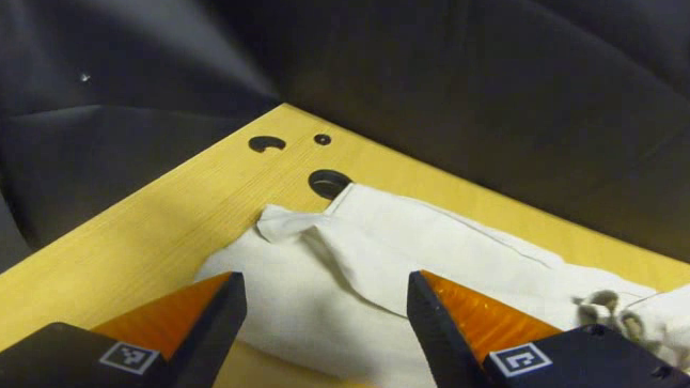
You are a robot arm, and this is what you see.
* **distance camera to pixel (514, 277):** 315 mm
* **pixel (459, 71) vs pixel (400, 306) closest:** pixel (400, 306)
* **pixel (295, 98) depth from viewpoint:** 467 mm
